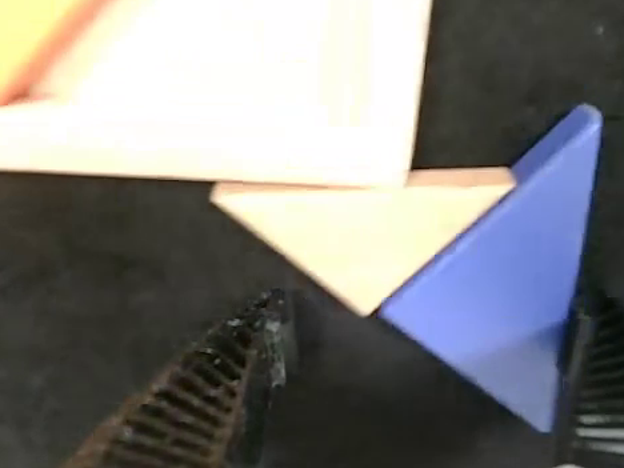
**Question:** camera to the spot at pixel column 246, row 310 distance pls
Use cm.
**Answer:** 11.7 centimetres

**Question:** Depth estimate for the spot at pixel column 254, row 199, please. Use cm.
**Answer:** 10.4 centimetres

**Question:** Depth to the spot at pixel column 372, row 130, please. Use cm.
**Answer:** 9.7 centimetres

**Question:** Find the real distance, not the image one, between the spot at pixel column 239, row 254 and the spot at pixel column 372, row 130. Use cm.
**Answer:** 3.6 centimetres

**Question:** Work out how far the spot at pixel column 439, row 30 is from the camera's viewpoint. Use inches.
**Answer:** 3.8 inches

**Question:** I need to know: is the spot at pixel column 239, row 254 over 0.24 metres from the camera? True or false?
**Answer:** false

